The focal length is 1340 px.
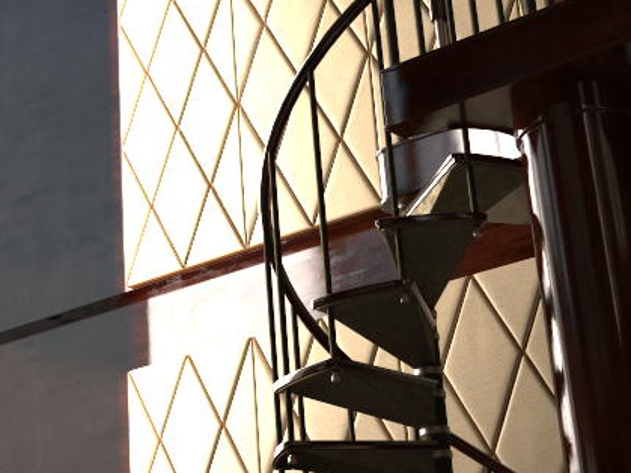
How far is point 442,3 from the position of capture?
3425mm

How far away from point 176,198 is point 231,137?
0.32 meters

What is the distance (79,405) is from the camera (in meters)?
5.29

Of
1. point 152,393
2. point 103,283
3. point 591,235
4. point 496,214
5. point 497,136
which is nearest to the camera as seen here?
point 591,235

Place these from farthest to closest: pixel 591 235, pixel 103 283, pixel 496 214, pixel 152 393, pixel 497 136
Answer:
pixel 103 283, pixel 152 393, pixel 496 214, pixel 497 136, pixel 591 235

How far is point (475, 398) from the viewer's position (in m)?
4.23

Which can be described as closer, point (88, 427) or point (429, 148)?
point (429, 148)

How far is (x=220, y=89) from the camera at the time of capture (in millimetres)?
5222

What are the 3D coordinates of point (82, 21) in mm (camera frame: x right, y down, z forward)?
(-1013, -934, 5852)

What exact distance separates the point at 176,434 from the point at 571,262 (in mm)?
2230

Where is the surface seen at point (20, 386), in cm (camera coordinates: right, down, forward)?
(-123, 62, 561)

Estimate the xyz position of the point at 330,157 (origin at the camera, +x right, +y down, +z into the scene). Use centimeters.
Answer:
(6, -29, 482)

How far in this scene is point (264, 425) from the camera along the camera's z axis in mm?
4696

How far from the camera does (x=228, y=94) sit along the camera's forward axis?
5.20m

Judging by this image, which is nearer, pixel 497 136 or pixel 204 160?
pixel 497 136

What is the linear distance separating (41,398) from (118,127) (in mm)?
1146

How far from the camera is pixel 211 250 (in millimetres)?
5044

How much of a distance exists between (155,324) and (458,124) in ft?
7.22

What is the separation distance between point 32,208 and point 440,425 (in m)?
2.69

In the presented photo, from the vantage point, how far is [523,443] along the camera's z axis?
13.4 ft

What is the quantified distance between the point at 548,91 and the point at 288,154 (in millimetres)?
1828

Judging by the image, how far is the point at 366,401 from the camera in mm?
3552

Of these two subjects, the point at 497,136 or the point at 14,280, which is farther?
the point at 14,280
